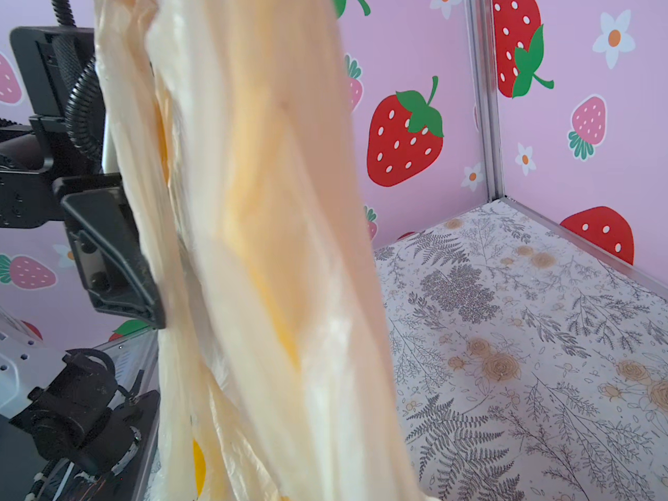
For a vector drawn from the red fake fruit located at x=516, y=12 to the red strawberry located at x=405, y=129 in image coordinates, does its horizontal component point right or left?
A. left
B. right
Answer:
A. left
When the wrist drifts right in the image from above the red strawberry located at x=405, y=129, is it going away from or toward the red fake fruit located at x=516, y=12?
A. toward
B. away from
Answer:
A. toward
